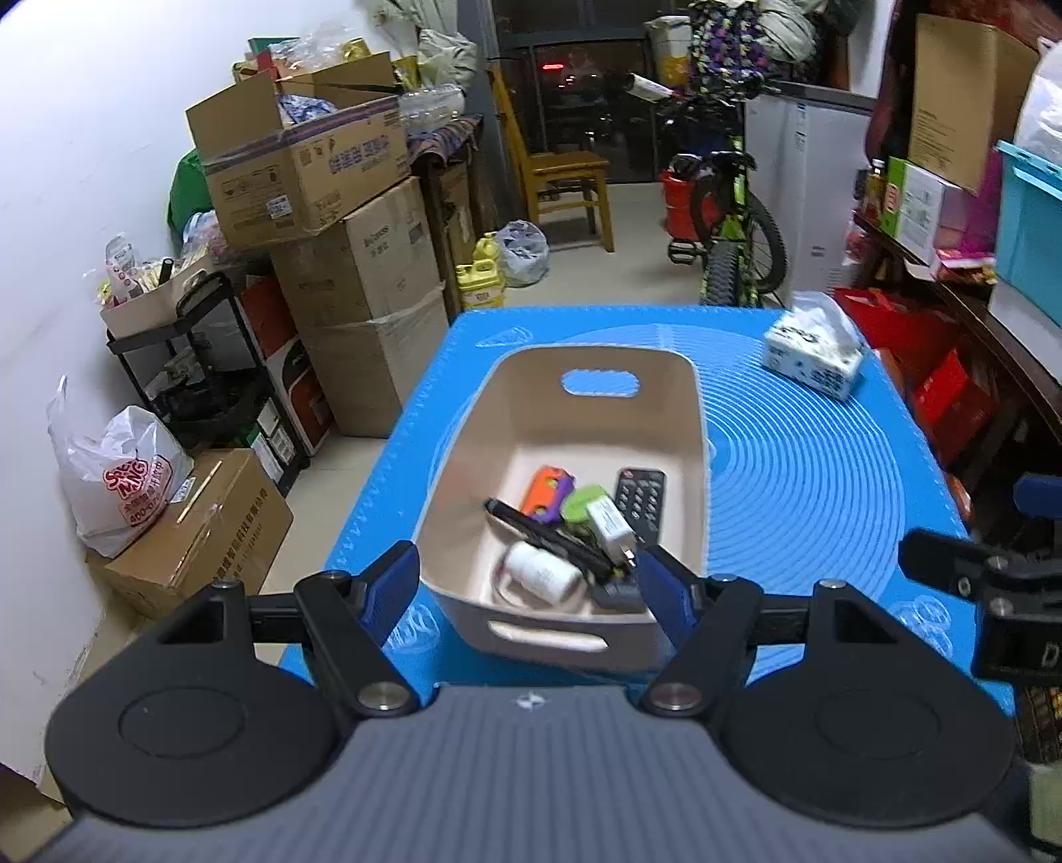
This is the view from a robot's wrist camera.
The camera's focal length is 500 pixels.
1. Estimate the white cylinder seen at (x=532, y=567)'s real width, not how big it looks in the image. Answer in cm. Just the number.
3.7
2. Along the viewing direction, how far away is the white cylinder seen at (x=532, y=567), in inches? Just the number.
16.0
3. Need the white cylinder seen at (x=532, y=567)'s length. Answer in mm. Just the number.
66
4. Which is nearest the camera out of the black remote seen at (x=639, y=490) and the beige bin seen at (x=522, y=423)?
black remote
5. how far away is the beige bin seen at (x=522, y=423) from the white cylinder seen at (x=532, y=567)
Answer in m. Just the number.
0.193
